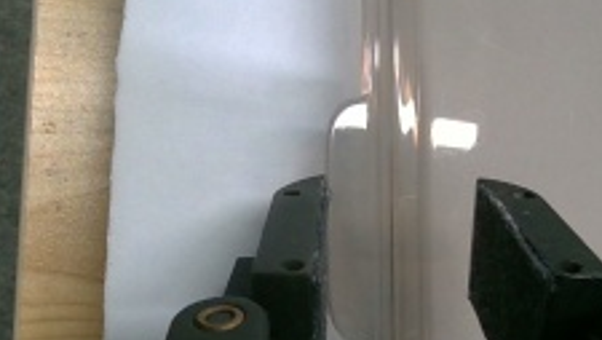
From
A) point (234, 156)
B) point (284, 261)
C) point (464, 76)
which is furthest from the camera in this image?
point (464, 76)

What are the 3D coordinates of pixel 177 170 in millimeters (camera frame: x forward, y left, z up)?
(118, 24, 0)

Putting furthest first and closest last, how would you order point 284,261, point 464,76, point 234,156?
point 464,76 → point 234,156 → point 284,261

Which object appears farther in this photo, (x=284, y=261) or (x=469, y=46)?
(x=469, y=46)

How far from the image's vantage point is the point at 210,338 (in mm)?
66

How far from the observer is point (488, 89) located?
135 mm

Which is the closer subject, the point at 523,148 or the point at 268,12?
the point at 268,12

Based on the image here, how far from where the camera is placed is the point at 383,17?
4.80 inches

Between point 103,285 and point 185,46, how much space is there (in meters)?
0.05

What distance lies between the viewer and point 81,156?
12.2cm

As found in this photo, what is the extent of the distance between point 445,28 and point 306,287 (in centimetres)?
8.0

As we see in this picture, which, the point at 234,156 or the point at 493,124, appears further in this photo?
the point at 493,124

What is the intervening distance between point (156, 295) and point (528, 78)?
10.0 centimetres

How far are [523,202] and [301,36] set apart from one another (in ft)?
0.16

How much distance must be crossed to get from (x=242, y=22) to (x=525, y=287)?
71 millimetres

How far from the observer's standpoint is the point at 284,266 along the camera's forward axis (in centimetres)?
7.7

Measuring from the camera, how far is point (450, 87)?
0.13 m

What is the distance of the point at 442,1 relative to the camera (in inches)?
5.16

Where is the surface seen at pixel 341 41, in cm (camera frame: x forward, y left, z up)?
(11.5, -0.8, 2.5)

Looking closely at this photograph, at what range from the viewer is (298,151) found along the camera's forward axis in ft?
0.36

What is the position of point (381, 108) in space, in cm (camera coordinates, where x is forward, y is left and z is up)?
(11.8, -1.6, 1.2)

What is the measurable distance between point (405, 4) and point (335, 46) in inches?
0.88

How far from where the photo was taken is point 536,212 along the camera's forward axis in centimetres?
8.8
